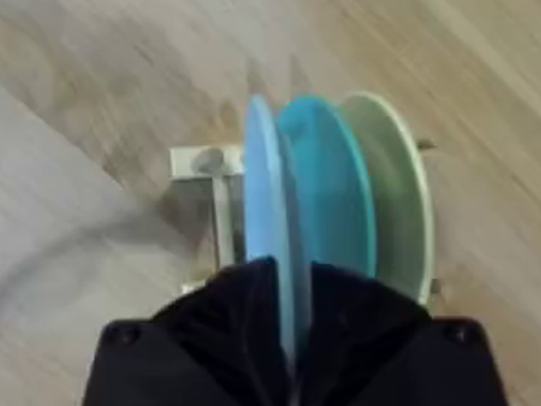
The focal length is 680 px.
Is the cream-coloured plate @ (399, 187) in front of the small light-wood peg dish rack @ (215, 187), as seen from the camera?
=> Yes.
